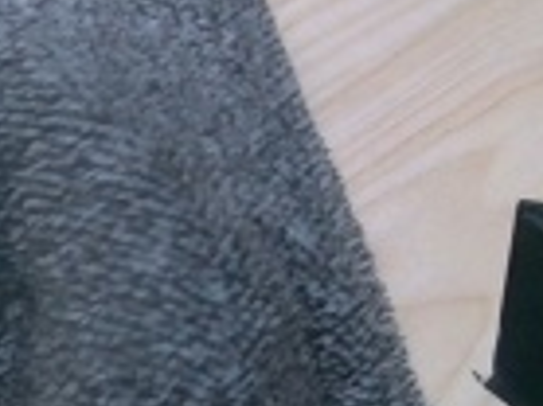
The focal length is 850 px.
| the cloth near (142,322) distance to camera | 4.3 in |
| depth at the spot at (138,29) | 5.7 in |
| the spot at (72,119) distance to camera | 4.7 in |
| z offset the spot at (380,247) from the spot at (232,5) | 0.9 in |
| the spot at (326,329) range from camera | 5.4 in |
